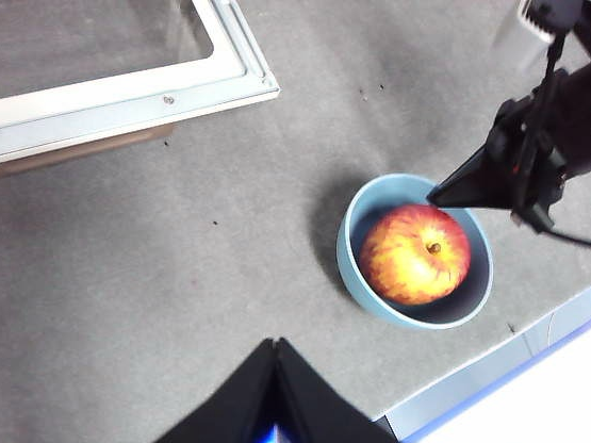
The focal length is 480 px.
which way to nudge the arm for the apple seen at column 413, row 261, left or right -> right
which way to nudge the arm for the blue bowl seen at column 390, row 191, left or right -> right
Tell me how much farther the gripper must advance to line up with the apple seen at column 413, row 261. Answer in mm. -> 206
Is the blue bowl seen at column 390, row 191 still farther away than 610 millimeters along the line the tool tip is pointing? -> No
